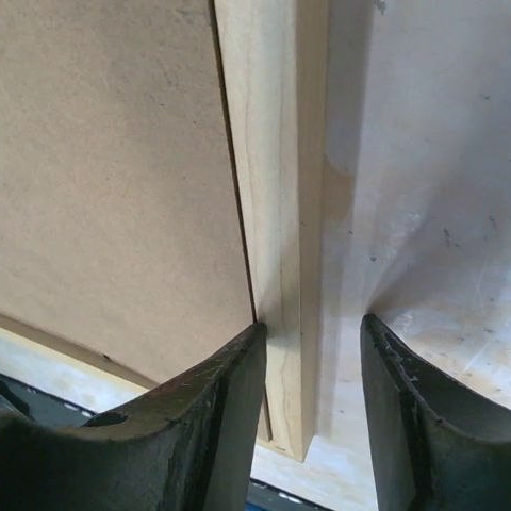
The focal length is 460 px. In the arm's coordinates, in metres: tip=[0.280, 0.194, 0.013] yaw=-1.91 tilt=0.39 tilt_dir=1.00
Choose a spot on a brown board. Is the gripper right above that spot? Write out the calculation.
Brown board: pixel (52, 188)
Where the gripper would land: (308, 322)
Error right in the picture: about -0.099 m
Error up in the picture: about 0.023 m
Picture right, in the arm's axes = (cos(yaw), sin(yaw)) = (cos(-1.91), sin(-1.91)) = (-0.333, -0.943)
Picture up, in the arm's axes = (-sin(yaw), cos(yaw)) = (0.943, -0.333)
Move = error right * picture right + error up * picture up = -0.099 * (-0.333, -0.943) + 0.023 * (0.943, -0.333) = (0.055, 0.086) m
Target = tip + move = (0.280, 0.194) + (0.055, 0.086) = (0.335, 0.280) m
Length of the move = sqrt(0.055^2 + 0.086^2) = 0.102 m
Lined up (within 0.02 m)? 0.102 >= 0.02, so no
